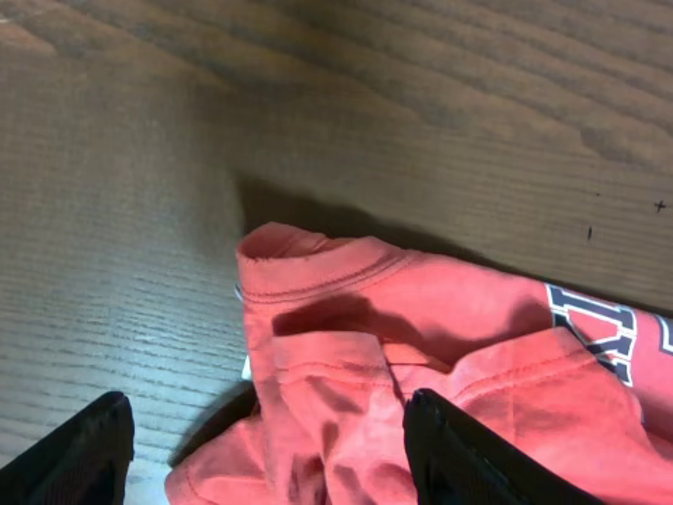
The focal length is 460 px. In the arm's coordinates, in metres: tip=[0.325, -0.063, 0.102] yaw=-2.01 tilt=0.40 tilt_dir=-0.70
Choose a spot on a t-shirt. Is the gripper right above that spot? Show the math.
T-shirt: at (380, 321)
Going straight down, the gripper lands at: (241, 315)
Error right in the picture ~ 0.061 m
Error up in the picture ~ -0.003 m
Picture right, in the arm's axes = (cos(yaw), sin(yaw)) = (cos(-2.01), sin(-2.01)) = (-0.425, -0.905)
Picture up, in the arm's axes = (-sin(yaw), cos(yaw)) = (0.905, -0.425)
Move = error right * picture right + error up * picture up = 0.061 * (-0.425, -0.905) + (-0.003) * (0.905, -0.425) = (-0.029, -0.054) m
Target = tip + move = (0.325, -0.063) + (-0.029, -0.054) = (0.296, -0.117) m
Distance to move = sqrt((-0.029)**2 + (-0.054)**2) = 0.061 m
Lined up (within 0.02 m)? 0.061 >= 0.02, so no
